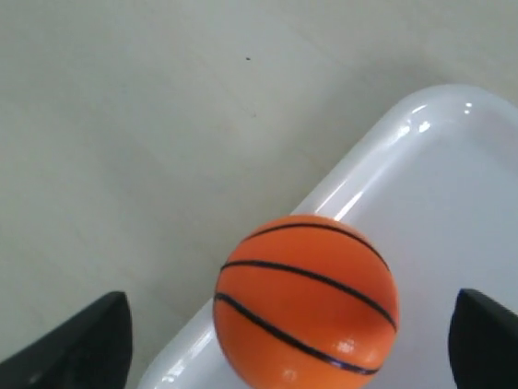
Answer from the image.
Q1. To place the orange ball at the white tray near column 479, row 204, which direction across the image would it travel, left or right?
A1. right

Q2. Would getting the orange ball to the white tray near column 479, row 204 involve moving it closer to the camera or farther from the camera?
A2. farther

Q3. The white tray near column 479, row 204 stays where it is. Does the orange ball need to move up or down in the image to get there?
A3. up

Q4. With the gripper camera view in mind, would the orange ball be narrower than 3 cm? True or false?
A4. false

